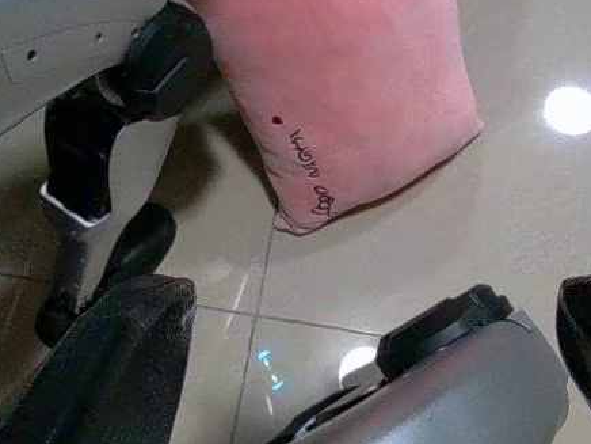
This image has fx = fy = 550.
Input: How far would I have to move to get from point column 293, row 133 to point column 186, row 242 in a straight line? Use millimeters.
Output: 226 mm.
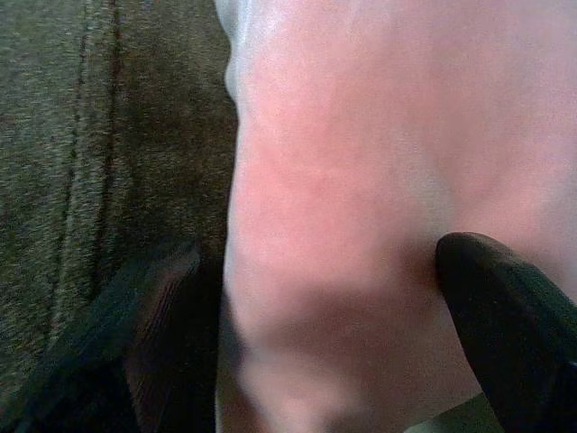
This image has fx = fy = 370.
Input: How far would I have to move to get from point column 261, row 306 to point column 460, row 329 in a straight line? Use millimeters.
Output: 49 mm.
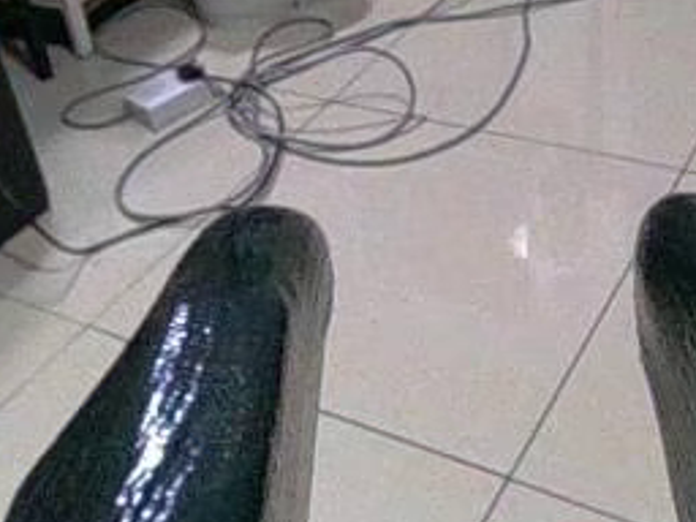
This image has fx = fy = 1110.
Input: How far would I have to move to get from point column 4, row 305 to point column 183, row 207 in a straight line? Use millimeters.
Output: 252 mm.
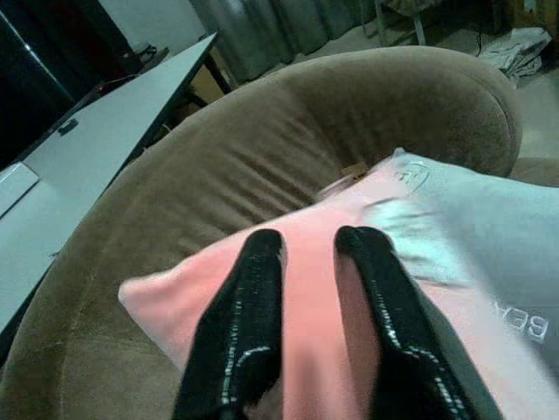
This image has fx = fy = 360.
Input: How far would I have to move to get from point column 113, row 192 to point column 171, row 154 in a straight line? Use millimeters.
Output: 100 mm.
